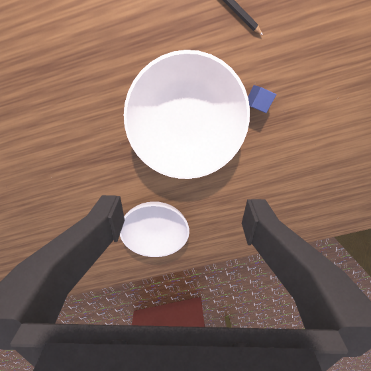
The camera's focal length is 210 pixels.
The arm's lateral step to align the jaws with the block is 0.09 metres to the right.
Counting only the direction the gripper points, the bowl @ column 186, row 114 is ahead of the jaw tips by 0.19 metres.
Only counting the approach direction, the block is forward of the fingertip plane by 0.17 metres.
